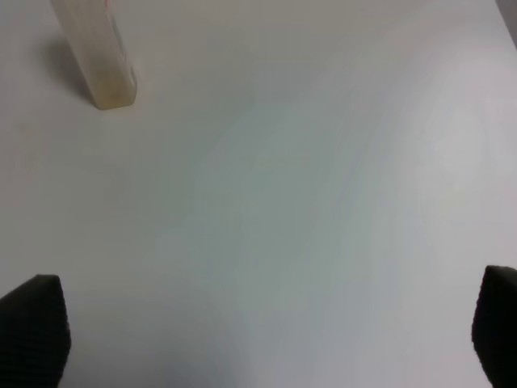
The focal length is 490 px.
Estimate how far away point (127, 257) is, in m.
0.387
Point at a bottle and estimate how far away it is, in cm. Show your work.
Location: (86, 20)
Edge pixels: (75, 58), (120, 39)
Size in pixels = sqrt((120 - 75)^2 + (58 - 39)^2) = 49 px
Physical size: about 4.1 cm
Depth = focal length * physical size / size in pixels = 490 * 4.1 / 49 = 41.0 cm
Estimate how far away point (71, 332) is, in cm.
35.3
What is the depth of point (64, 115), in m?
0.469
